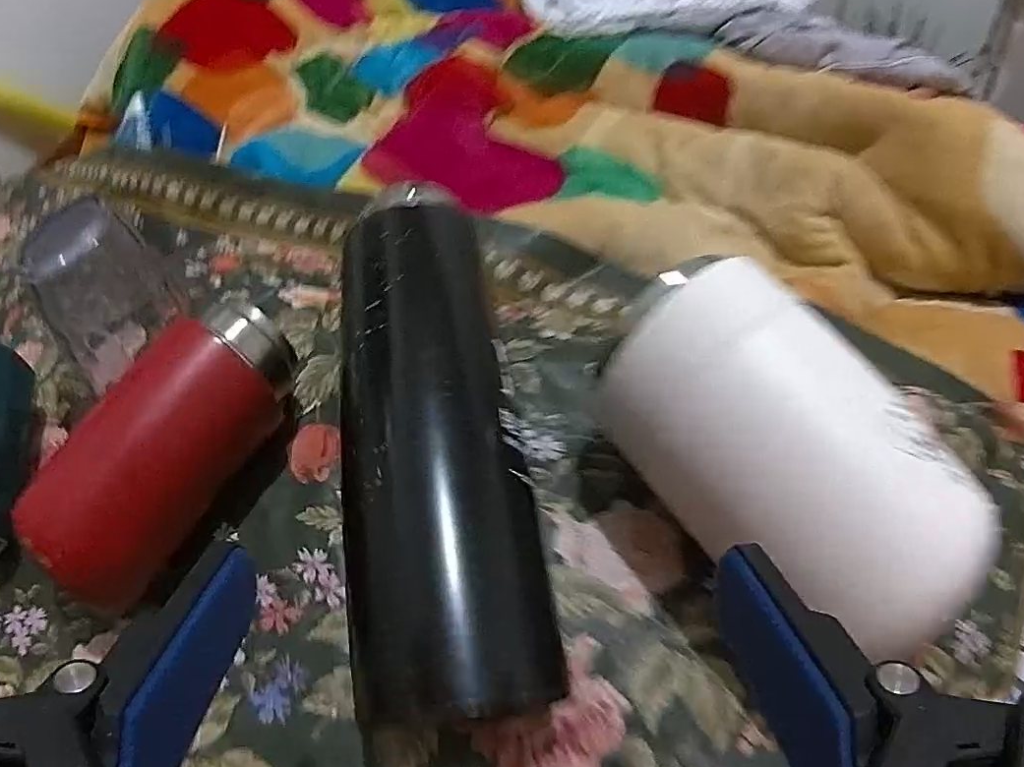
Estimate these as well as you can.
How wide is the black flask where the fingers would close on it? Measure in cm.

5.5

